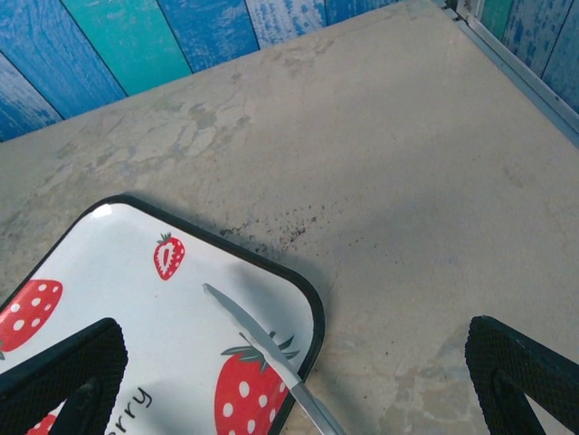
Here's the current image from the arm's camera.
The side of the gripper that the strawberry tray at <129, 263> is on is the left.
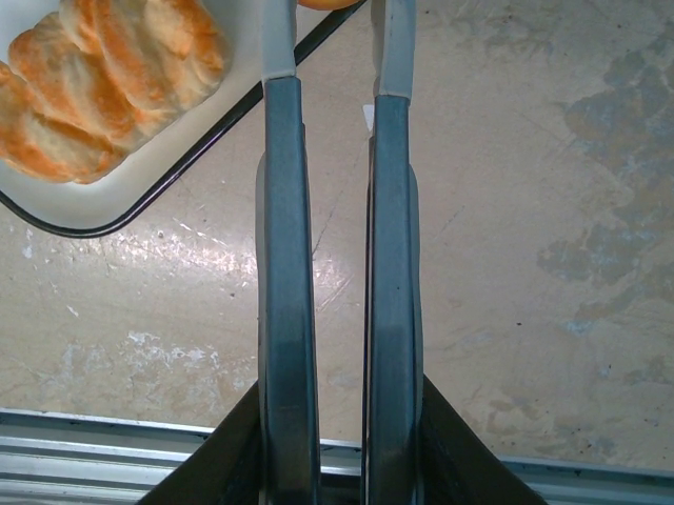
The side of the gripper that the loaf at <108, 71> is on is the left.
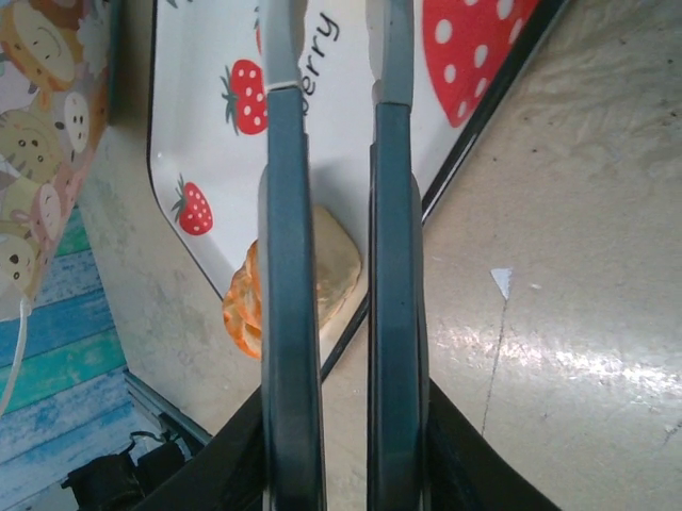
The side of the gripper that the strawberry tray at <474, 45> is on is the right.
